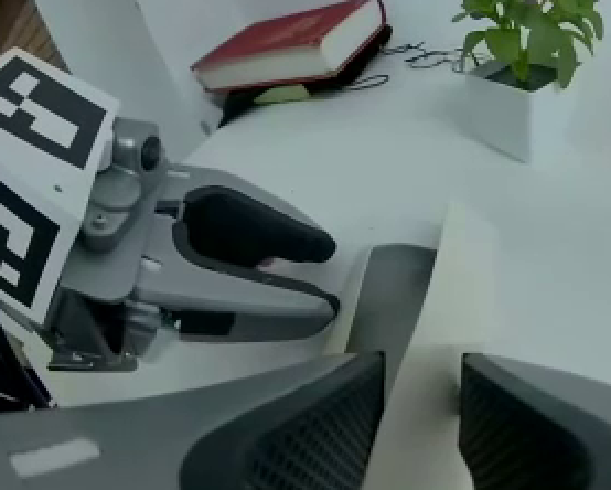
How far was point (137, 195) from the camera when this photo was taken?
0.510ft

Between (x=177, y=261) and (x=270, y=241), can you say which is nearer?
(x=177, y=261)

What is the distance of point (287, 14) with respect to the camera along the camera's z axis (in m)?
0.52

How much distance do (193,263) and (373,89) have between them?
1.142 feet

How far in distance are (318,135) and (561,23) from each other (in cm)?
27.4

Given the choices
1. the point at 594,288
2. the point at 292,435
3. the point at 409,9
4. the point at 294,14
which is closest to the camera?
the point at 292,435

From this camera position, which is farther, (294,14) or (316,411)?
(294,14)

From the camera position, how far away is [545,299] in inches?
5.55

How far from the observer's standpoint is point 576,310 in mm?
128

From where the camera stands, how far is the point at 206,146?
488 millimetres

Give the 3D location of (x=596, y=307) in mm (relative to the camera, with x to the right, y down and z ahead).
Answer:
(140, 38, 123)

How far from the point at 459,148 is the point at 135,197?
0.769ft

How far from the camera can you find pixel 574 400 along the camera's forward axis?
57 millimetres

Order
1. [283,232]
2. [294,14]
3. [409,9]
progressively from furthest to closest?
[294,14] > [409,9] > [283,232]

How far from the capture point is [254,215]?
20.6cm

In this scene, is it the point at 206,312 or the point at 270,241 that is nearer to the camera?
the point at 206,312

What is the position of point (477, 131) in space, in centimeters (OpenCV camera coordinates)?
(14.9, -10.1, 25.4)

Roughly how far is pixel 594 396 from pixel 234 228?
195mm

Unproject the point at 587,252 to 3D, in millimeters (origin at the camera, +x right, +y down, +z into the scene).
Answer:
(154, 10, 141)

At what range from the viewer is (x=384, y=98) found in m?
0.37

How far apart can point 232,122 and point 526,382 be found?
523mm

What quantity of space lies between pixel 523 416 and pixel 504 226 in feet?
0.49

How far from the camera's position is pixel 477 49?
6.99 inches
